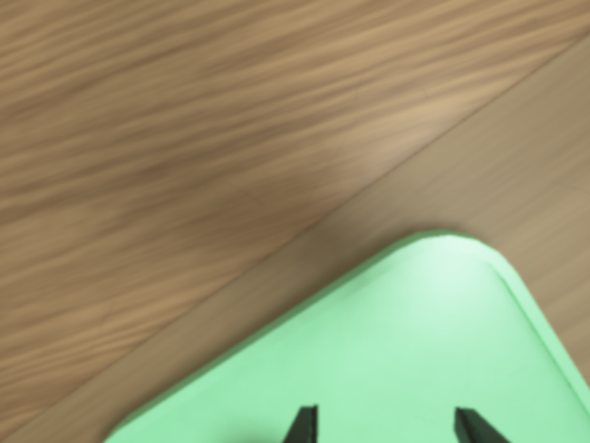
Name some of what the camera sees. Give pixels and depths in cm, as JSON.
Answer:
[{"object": "tray", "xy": [369, 431], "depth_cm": 22.1}]

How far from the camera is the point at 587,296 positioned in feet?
0.675

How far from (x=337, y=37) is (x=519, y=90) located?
0.072 metres

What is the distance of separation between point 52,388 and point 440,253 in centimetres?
18.2

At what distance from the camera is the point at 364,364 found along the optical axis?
0.706ft

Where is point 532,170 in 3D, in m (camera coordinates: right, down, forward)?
(0.094, -0.020, 0.198)

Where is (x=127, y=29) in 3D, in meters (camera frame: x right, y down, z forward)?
(-0.063, -0.073, 0.202)

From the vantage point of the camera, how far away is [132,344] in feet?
0.745

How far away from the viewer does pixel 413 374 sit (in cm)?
21.4

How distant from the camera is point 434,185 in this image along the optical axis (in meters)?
0.202

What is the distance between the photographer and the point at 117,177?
21.3 centimetres

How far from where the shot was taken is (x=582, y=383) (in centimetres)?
20.0

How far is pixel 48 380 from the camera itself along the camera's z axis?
0.765 feet
